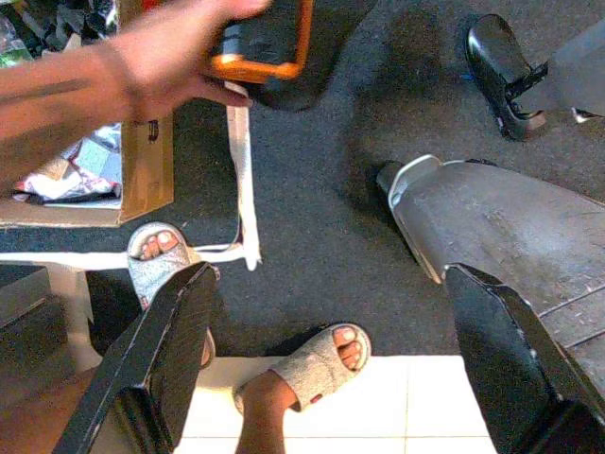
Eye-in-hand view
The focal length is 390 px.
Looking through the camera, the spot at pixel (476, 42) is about 57 centimetres away.
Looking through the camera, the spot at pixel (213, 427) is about 75 centimetres away.
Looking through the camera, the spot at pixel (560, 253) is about 13 centimetres away.
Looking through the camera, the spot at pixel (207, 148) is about 63 centimetres away.
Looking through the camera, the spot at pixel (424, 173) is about 32 centimetres away.
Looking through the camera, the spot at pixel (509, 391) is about 8 centimetres away.
